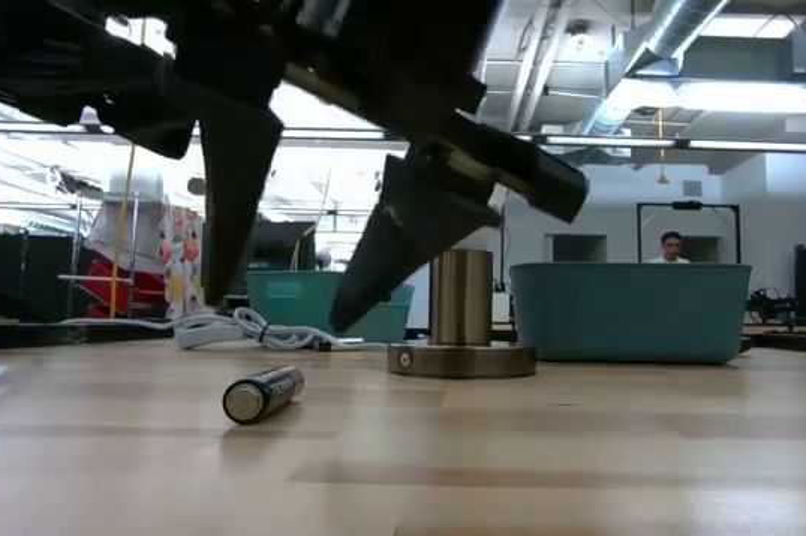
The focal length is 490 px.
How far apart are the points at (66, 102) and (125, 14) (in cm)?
7.4
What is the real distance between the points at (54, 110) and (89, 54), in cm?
7.7
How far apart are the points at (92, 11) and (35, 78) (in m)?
0.09
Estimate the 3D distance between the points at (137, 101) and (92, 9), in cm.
6.3
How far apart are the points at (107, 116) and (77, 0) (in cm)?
6.5
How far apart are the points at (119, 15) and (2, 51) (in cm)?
10.7
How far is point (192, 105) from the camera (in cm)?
27.9
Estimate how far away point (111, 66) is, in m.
0.24
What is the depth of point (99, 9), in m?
0.30
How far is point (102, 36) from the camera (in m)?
0.24
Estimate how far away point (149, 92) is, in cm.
29.2
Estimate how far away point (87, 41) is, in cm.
23.6
